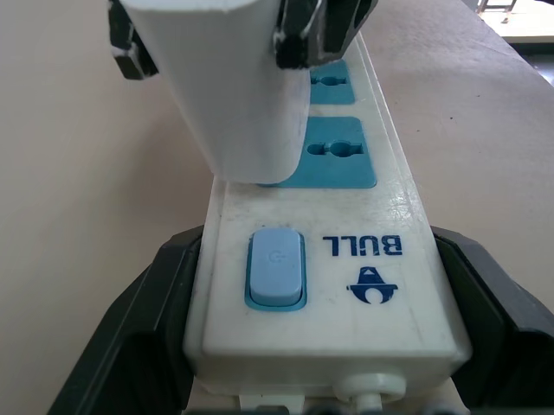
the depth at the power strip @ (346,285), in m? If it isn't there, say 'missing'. 0.075 m
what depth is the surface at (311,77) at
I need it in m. 0.129 m
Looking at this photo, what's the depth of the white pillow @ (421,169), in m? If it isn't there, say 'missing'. missing
